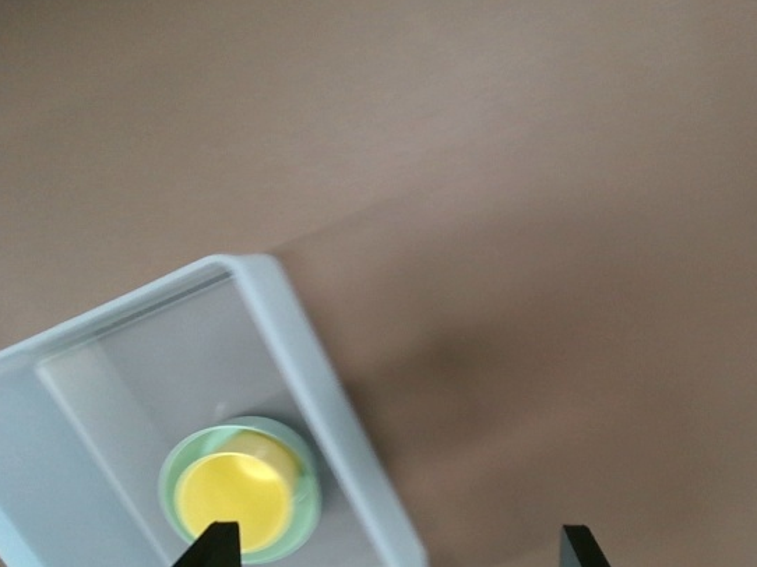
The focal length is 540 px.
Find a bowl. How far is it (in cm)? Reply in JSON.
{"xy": [309, 488], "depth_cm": 41.9}
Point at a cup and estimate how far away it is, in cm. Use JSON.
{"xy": [235, 499], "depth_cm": 37.7}
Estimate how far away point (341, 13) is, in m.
0.372
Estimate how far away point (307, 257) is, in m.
0.418
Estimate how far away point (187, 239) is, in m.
0.414
